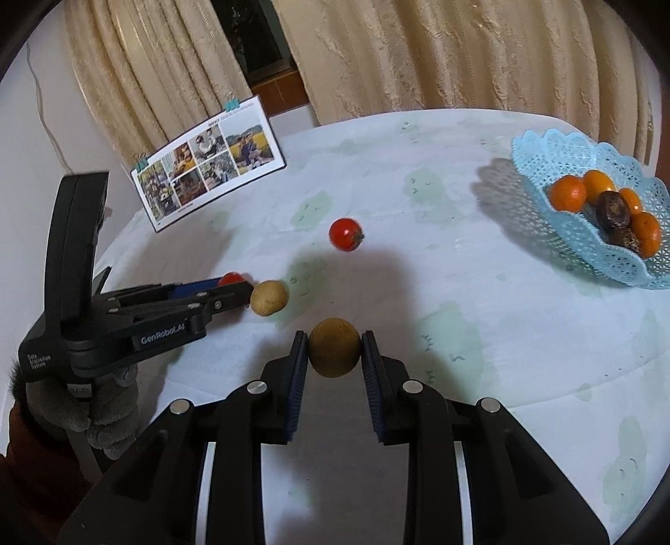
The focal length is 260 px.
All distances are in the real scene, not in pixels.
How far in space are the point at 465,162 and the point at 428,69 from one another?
17.34 inches

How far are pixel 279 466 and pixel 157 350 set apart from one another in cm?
9.0

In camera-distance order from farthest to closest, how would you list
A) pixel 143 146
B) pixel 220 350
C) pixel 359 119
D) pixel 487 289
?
pixel 143 146 → pixel 359 119 → pixel 220 350 → pixel 487 289

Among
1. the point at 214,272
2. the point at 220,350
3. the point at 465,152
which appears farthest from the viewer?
the point at 465,152

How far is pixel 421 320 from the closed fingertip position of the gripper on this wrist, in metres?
0.058

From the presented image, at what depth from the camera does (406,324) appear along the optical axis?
151 mm

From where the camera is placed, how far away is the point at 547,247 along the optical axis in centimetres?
14.9

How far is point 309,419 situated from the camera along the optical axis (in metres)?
0.128

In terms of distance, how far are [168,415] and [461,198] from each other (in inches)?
10.32

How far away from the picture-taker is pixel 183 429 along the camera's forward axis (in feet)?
0.178

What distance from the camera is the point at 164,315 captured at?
10.8 cm

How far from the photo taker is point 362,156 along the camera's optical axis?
345 mm

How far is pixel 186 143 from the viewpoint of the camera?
36.5cm

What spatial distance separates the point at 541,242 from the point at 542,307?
0.216 feet

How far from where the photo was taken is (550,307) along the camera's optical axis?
0.120 m

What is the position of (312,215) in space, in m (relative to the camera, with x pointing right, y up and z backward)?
(-0.021, 0.063, -0.271)

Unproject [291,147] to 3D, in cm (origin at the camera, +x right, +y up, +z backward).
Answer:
(-7.8, 24.5, -45.0)

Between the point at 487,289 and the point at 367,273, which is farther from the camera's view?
the point at 367,273

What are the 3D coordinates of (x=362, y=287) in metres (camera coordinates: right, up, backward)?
(0.022, -0.009, -0.182)

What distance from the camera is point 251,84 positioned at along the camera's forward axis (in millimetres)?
643

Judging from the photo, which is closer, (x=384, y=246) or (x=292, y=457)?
(x=292, y=457)

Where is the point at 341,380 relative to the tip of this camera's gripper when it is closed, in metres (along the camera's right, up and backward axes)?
(0.004, -0.024, -0.011)

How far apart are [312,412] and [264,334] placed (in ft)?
0.233

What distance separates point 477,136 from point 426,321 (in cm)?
32.7

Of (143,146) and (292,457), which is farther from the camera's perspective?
(143,146)

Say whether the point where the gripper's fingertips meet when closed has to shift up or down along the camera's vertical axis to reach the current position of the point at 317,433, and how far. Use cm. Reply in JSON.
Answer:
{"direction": "down", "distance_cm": 4.9}

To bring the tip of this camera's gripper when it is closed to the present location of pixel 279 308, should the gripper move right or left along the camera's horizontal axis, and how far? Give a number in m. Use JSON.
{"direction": "left", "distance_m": 0.040}
